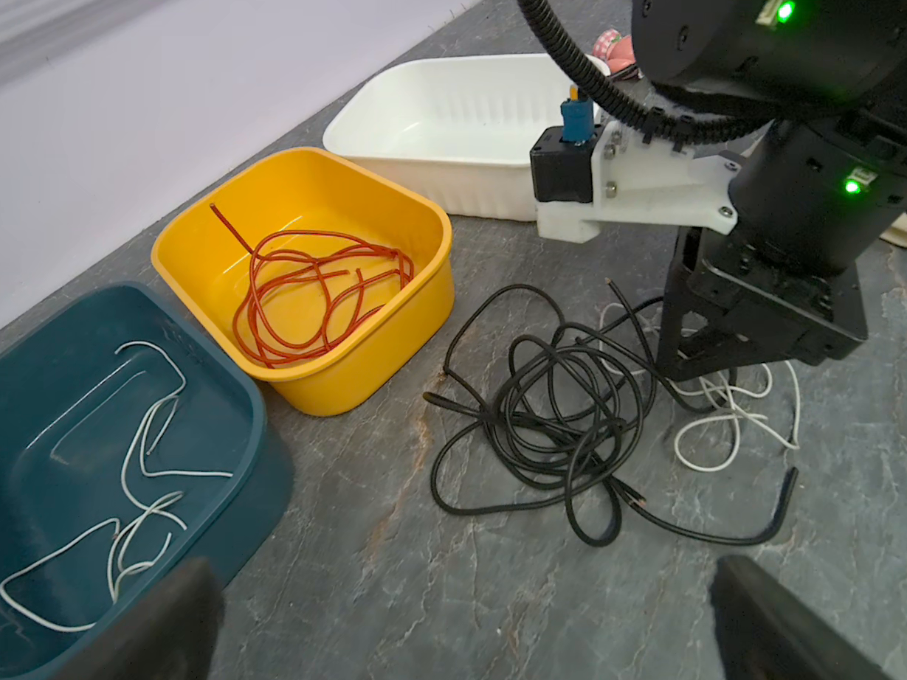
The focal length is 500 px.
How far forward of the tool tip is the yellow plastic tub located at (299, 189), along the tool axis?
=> 41.1cm
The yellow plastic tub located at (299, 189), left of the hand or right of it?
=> left
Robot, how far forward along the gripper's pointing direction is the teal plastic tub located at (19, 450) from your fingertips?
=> 22.5cm
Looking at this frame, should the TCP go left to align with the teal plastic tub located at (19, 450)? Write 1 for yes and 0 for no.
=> 1
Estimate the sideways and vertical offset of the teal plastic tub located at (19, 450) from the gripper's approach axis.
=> left by 31.6cm, then down by 16.4cm
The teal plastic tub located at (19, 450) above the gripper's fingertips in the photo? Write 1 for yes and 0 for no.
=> 1
